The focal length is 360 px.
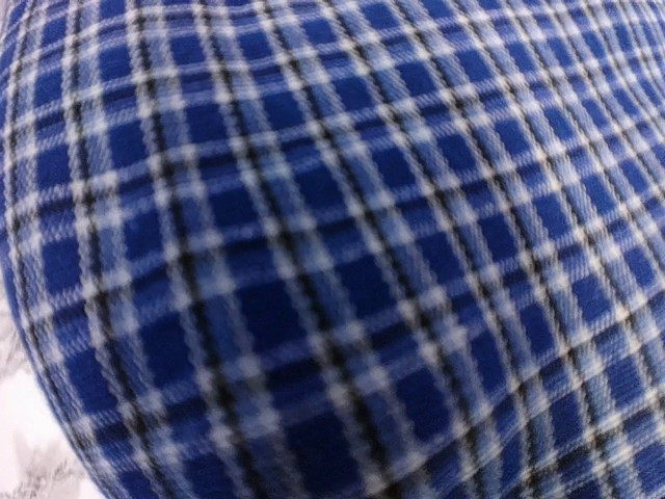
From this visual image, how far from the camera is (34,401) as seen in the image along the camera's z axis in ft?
0.351
